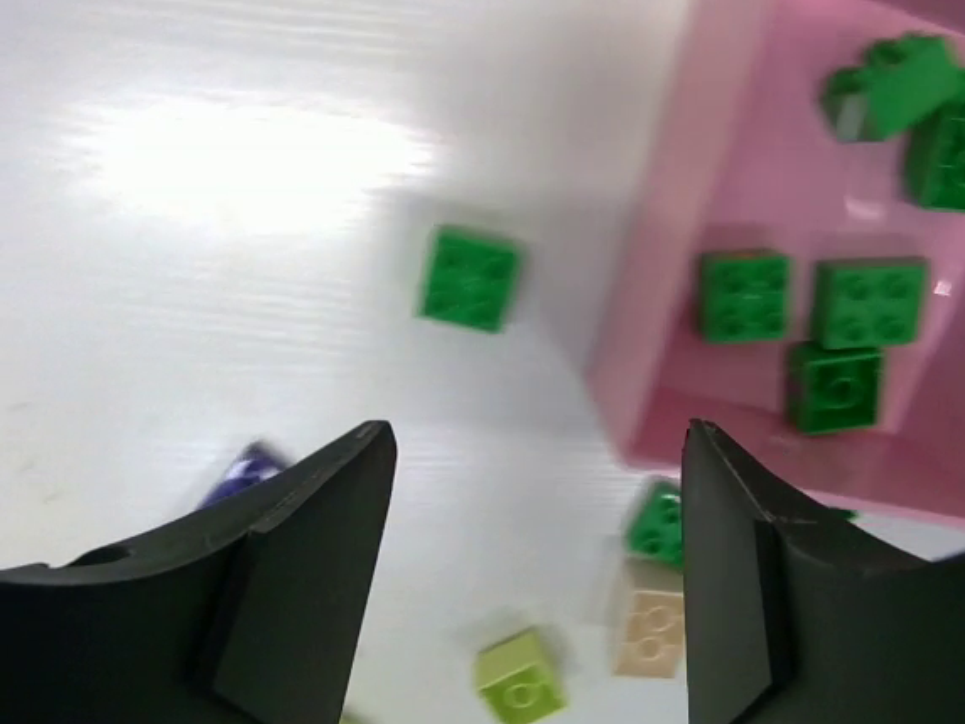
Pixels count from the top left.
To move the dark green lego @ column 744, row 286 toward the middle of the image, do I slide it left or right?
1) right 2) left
2) left
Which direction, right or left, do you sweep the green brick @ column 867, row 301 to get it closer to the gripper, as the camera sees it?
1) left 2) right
1) left
